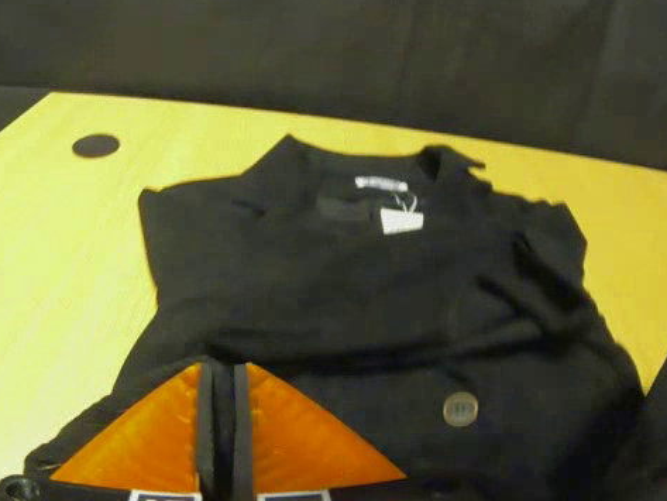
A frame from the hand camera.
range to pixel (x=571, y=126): 58.7 cm
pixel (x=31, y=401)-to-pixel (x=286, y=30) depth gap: 30.0 cm
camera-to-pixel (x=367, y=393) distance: 24.0 cm
